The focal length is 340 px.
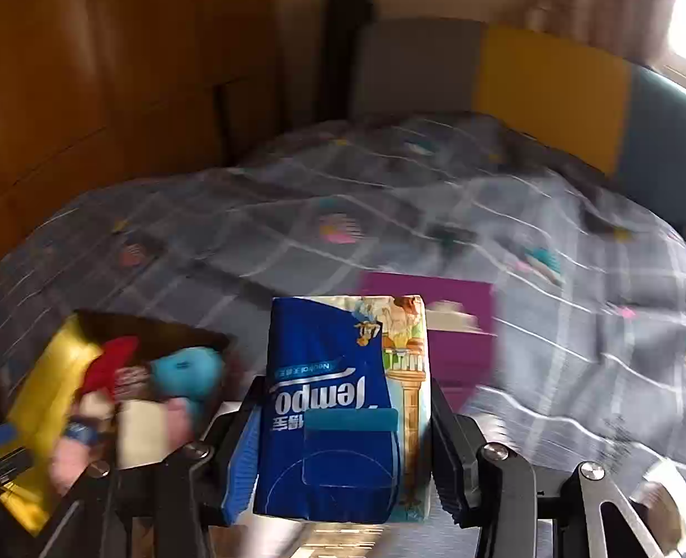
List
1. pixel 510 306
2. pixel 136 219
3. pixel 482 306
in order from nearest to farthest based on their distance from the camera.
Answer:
pixel 482 306 → pixel 510 306 → pixel 136 219

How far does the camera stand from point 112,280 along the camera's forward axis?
494mm

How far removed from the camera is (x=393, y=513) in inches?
3.13

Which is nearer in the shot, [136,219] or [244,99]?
[136,219]

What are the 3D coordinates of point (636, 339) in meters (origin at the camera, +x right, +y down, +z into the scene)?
(0.390, 0.075, 0.325)

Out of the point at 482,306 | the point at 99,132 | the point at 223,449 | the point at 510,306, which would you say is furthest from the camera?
the point at 99,132

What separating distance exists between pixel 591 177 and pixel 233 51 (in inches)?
49.06

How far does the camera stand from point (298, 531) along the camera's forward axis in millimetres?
149

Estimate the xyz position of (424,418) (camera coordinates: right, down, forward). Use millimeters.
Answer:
(24, 41, 92)

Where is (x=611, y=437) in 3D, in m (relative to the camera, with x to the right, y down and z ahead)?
(0.297, 0.170, 0.260)

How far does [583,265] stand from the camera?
0.48 m

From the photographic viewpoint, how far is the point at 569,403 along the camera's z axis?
0.29 metres

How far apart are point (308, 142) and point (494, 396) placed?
2.413ft

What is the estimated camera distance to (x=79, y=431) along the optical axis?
0.815ft

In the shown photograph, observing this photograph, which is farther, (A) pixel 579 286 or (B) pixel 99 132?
(B) pixel 99 132

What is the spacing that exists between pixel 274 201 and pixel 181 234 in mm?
172

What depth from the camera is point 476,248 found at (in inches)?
18.46

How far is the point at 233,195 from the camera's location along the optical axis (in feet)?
2.11

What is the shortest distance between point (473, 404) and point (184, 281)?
422 mm

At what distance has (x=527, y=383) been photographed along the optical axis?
32.2 cm

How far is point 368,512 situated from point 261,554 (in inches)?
4.18

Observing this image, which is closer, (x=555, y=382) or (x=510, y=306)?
(x=555, y=382)

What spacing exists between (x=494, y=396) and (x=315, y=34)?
1.40 m
